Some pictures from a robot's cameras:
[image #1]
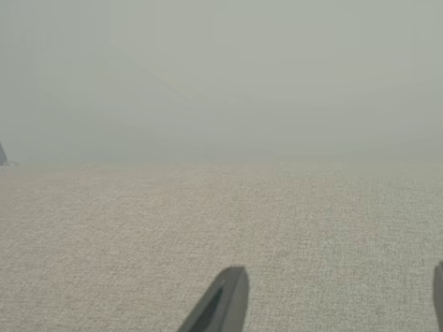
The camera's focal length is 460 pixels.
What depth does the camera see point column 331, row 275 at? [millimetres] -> 303mm
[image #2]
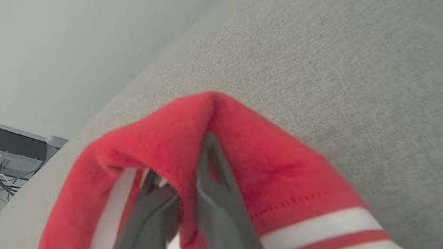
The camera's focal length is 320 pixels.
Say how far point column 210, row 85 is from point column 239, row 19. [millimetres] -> 55mm
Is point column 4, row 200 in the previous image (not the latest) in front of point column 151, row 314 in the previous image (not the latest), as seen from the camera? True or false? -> false
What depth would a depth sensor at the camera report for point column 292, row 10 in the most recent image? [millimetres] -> 208mm
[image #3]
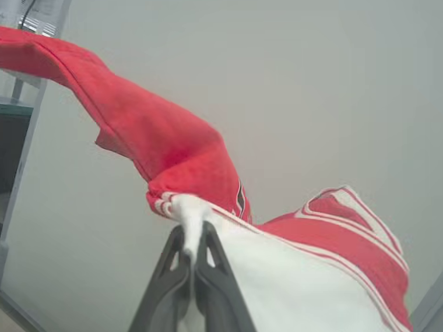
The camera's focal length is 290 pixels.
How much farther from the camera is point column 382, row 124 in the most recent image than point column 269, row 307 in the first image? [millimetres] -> 170mm
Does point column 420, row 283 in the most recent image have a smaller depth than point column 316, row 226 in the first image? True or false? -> false
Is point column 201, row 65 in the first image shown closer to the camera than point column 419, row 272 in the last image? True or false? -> false
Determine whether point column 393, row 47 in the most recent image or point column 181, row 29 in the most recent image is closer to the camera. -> point column 393, row 47 in the most recent image
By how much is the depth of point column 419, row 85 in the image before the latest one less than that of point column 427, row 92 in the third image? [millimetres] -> 297mm
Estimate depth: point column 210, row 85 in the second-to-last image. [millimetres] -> 236mm
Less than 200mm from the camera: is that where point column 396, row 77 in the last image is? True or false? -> false
